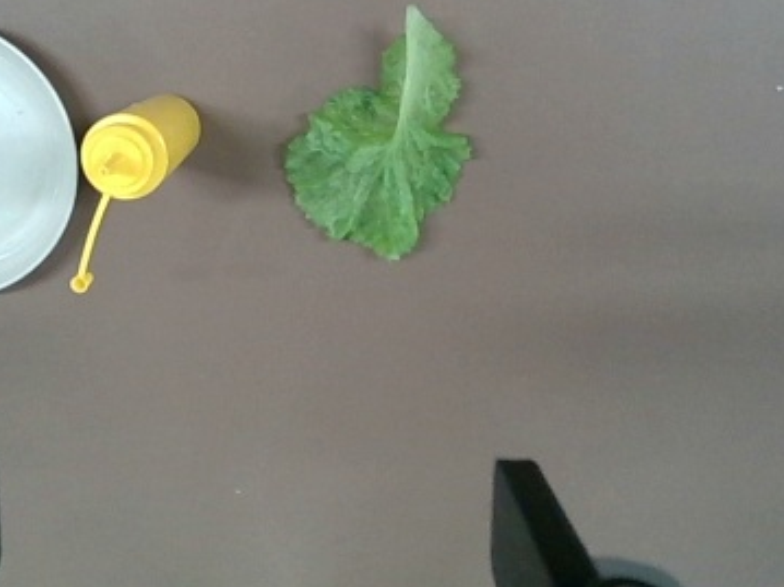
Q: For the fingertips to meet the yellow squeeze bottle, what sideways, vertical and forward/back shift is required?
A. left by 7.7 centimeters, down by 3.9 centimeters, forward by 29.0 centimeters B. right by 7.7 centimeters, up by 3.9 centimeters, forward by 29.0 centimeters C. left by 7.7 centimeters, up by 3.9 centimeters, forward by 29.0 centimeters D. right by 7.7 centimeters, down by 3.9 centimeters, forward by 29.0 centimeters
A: C
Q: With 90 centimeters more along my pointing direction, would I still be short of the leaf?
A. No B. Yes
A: A
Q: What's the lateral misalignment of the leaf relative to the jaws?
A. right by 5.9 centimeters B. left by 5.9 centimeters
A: A
